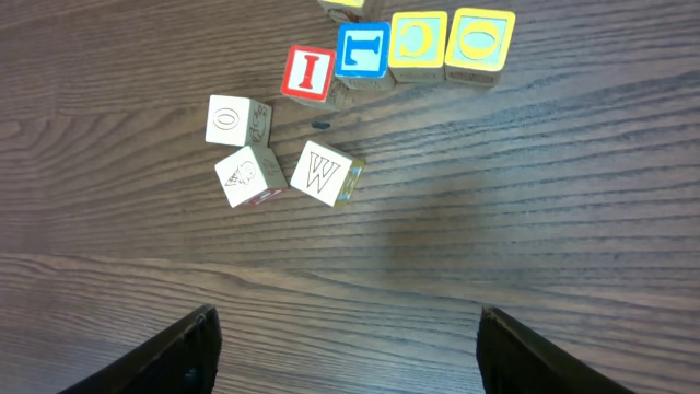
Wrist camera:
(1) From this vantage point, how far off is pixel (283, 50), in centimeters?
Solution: 24.5
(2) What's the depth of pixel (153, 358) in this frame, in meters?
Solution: 0.065
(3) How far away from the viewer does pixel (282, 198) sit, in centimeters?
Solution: 24.8
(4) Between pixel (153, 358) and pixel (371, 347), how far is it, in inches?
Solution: 7.4
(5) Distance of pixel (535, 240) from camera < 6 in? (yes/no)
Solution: no
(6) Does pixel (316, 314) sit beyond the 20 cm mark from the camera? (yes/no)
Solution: yes
